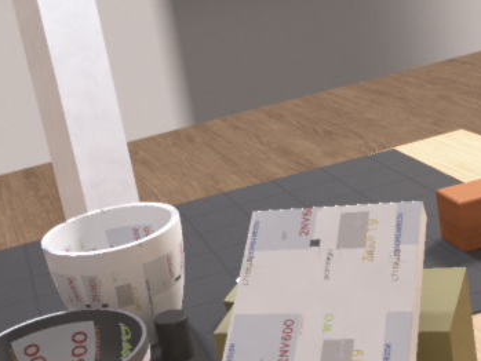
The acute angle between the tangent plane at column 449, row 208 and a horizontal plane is 89 degrees.
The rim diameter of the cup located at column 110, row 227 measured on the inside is 86 millimeters.
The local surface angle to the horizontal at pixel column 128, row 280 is 83 degrees.
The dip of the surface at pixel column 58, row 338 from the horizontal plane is 80 degrees.
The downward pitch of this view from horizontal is 17 degrees.
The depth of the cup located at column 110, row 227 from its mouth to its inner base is 75 millimeters.
